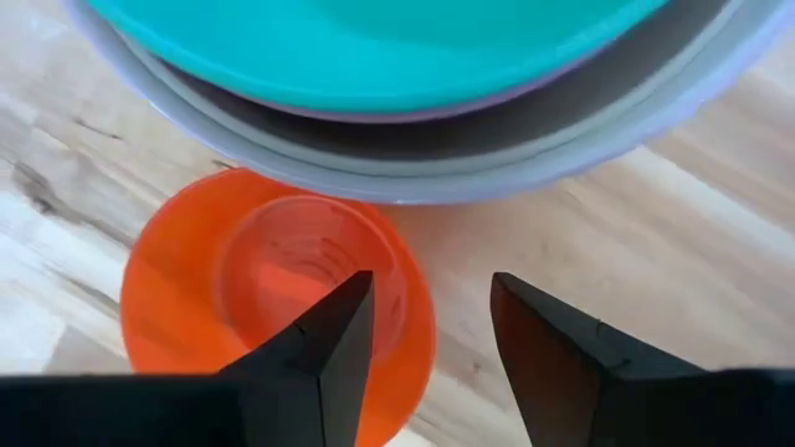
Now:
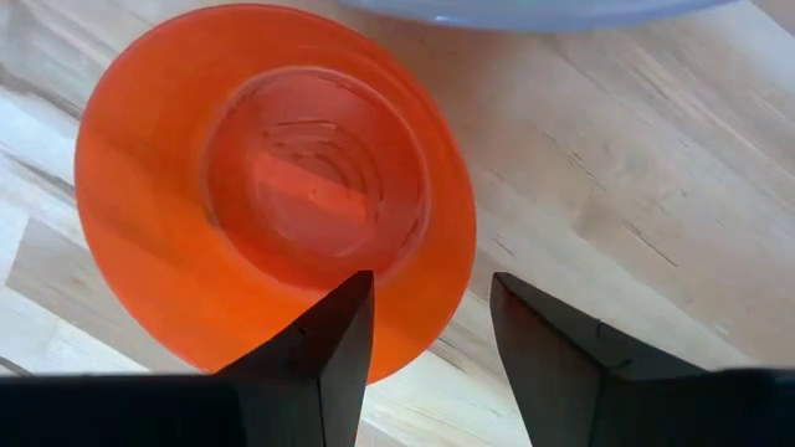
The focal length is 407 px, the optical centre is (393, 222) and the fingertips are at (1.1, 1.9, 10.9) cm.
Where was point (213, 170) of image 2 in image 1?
[225, 278]
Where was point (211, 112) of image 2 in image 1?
[227, 233]
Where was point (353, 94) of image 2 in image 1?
[338, 213]
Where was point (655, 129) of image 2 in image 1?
[581, 232]
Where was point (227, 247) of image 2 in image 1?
[235, 342]
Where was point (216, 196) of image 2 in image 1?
[227, 300]
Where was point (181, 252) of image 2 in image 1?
[197, 349]
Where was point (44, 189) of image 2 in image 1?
[83, 300]
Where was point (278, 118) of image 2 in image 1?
[279, 235]
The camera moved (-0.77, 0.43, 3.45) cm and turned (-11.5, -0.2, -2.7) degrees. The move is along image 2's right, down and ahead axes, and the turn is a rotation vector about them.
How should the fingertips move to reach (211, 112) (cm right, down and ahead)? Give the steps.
In image 1: (227, 233)
Lens distortion: small
Corrected for the turn = (227, 233) rotated by (11.5, 0.2, 2.7) degrees = (227, 143)
Parallax in y = 143 - 112 = 31 px
Pixels from centre = 143 - 222 = -79 px
Depth = (focal length × move down - pixels from centre × move ahead) / parallax = (407 × 0.43 - (-79) × 3.45) / 31 = (175.01 - (-272.55)) / 31 = 447.56 / 31 = 14.4 cm
Right of the camera = (x - centre x) × depth / focal length = (211 - 393) × 14.4 / 407 = -6.4 cm
Down from the camera = (y - centre y) × depth / focal length = (112 - 222) × 14.4 / 407 = -3.9 cm
Offset = (right, down, depth) - fingertips = (-6.4, -3.9, 14.4) - (1.1, 1.9, 10.9) = (-7.5, -5.8, 3.5) cm
Would the fingertips close on that exact spot? no
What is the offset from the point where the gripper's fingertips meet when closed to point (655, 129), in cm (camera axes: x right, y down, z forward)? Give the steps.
In image 1: (581, 232)
Lens distortion: small
Corrected for the turn = (581, 232) rotated by (11.5, 0.2, 2.7) degrees = (586, 159)
Parallax in x = 586 - 655 = -69 px
Pixels from centre = 586 - 393 = 193 px
Depth = (focal length × move right - pixels from centre × move ahead) / parallax = (407 × (-0.77) - 193 × 3.45) / (-69) = (-313.39 - 665.85) / (-69) = -979.24 / (-69) = 14.2 cm
Right of the camera = (x - centre x) × depth / focal length = (655 - 393) × 14.2 / 407 = 9.1 cm
Down from the camera = (y - centre y) × depth / focal length = (129 - 222) × 14.2 / 407 = -3.2 cm
Offset = (right, down, depth) - fingertips = (9.1, -3.2, 14.2) - (1.1, 1.9, 10.9) = (8.0, -5.1, 3.3) cm
Would the fingertips close on that exact spot? no
